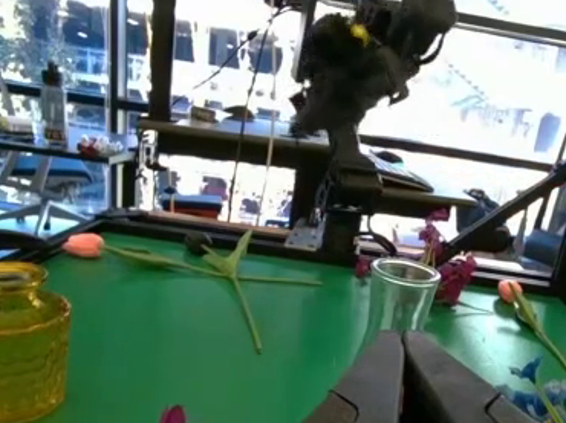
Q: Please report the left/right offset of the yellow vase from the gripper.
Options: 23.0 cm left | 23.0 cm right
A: 23.0 cm left
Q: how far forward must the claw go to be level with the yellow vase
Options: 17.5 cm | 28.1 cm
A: 17.5 cm
